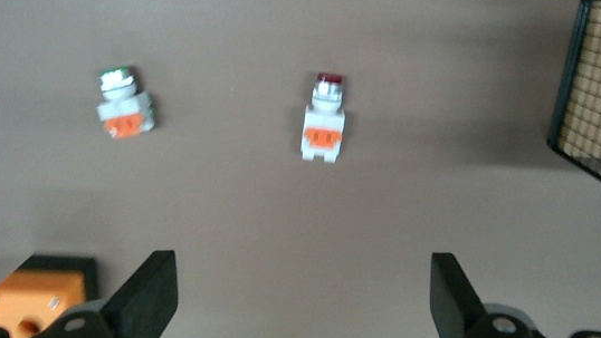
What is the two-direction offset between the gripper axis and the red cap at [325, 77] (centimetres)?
0.5 centimetres right / 7.4 centimetres up.
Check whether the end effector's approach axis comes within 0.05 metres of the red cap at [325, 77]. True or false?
False.
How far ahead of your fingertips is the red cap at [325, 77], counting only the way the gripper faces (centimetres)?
25.1 centimetres.
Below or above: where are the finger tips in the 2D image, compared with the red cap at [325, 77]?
Below.
